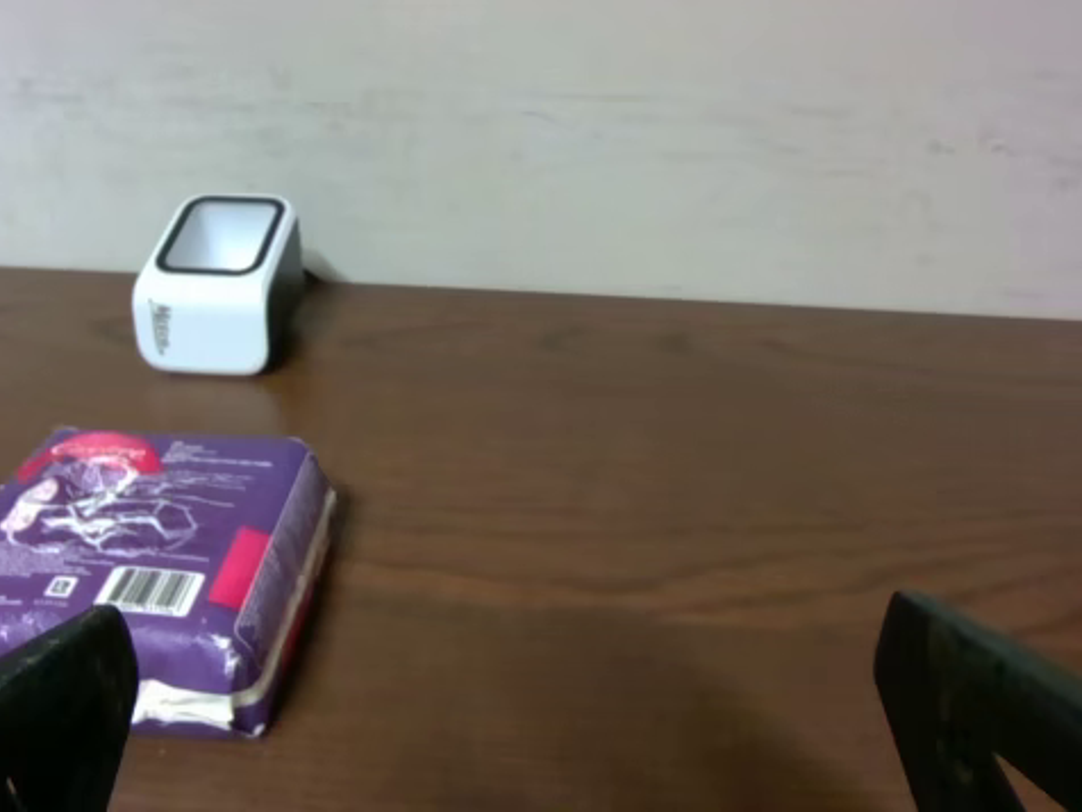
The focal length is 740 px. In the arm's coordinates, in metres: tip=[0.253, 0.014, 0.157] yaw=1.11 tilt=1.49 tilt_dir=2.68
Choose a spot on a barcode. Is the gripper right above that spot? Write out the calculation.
Barcode: pixel (153, 592)
Going straight down, the gripper lands: below the picture
Offset right in the picture ≈ -0.113 m
Offset up in the picture ≈ 0.113 m
Picture right, in the arm's axes = (cos(yaw), sin(yaw)) = (cos(1.11), sin(1.11)) = (0.445, 0.896)
Picture up, in the arm's axes = (-sin(yaw), cos(yaw)) = (-0.896, 0.445)
Move = offset right * picture right + offset up * picture up = -0.113 * (0.445, 0.896) + 0.113 * (-0.896, 0.445) = (-0.152, -0.051) m
Target = tip + move = (0.253, 0.014) + (-0.152, -0.051) = (0.101, -0.037) m
Distance to move = sqrt((-0.152)^2 + (-0.051)^2) = 0.160 m
Lined up (within 0.02 m)? 0.160 >= 0.02, so no
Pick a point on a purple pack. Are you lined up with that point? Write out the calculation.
Purple pack: pixel (148, 524)
Going straight down, the gripper lands: below the picture
Offset right in the picture ≈ -0.127 m
Offset up in the picture ≈ 0.146 m
Picture right, in the arm's axes = (cos(yaw), sin(yaw)) = (cos(1.11), sin(1.11)) = (0.445, 0.896)
Picture up, in the arm's axes = (-sin(yaw), cos(yaw)) = (-0.896, 0.445)
Move = offset right * picture right + offset up * picture up = -0.127 * (0.445, 0.896) + 0.146 * (-0.896, 0.445) = (-0.187, -0.049) m
Target = tip + move = (0.253, 0.014) + (-0.187, -0.049) = (0.066, -0.035) m
Distance to move = sqrt((-0.187)^2 + (-0.049)^2) = 0.193 m
Lined up (within 0.02 m)? 0.193 >= 0.02, so no
